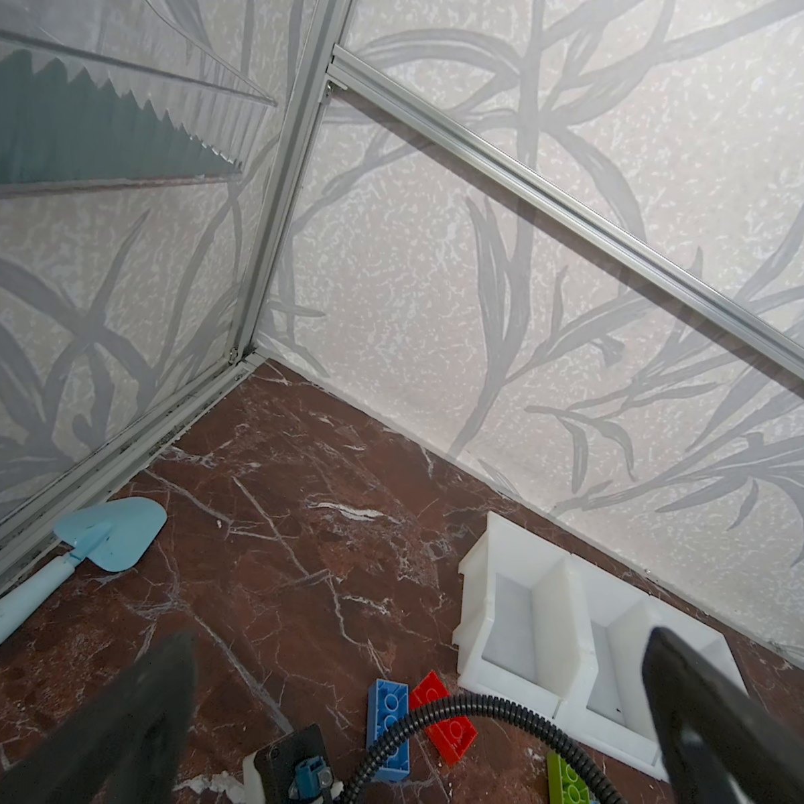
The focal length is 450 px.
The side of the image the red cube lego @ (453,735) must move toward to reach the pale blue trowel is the left.
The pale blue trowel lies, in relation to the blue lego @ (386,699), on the left side of it in the image.
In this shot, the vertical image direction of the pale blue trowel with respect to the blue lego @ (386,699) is up.
